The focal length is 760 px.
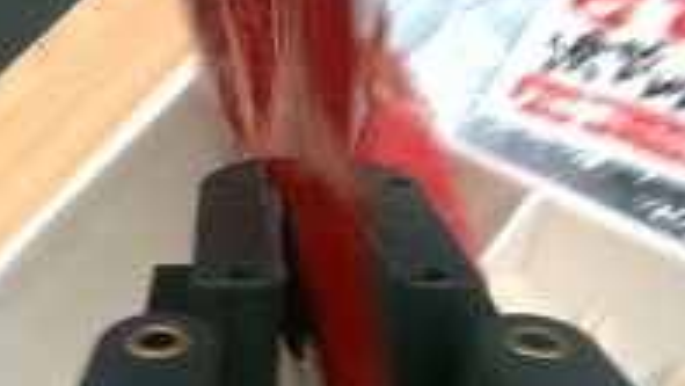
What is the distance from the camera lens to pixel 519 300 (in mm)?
224

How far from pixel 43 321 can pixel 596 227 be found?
0.134 meters

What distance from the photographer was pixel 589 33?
261mm

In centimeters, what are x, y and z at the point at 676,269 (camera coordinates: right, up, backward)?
(7.7, -1.8, -18.3)

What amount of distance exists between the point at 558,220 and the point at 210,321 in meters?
0.143

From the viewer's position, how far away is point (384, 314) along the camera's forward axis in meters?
0.084

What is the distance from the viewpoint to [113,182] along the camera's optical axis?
150mm

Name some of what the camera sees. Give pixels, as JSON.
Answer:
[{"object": "packet", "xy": [311, 106]}]

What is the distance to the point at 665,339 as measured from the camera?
0.642 ft

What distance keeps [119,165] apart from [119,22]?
23.1cm

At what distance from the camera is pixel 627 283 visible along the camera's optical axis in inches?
7.76

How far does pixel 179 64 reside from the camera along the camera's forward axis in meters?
0.335

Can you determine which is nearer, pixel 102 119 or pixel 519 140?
pixel 519 140

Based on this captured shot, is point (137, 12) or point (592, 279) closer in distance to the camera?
point (592, 279)

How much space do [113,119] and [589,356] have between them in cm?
27.8

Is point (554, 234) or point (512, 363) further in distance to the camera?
point (554, 234)

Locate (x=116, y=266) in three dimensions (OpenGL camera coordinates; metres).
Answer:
(-0.050, -0.016, -0.160)

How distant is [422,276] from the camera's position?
8.5 cm
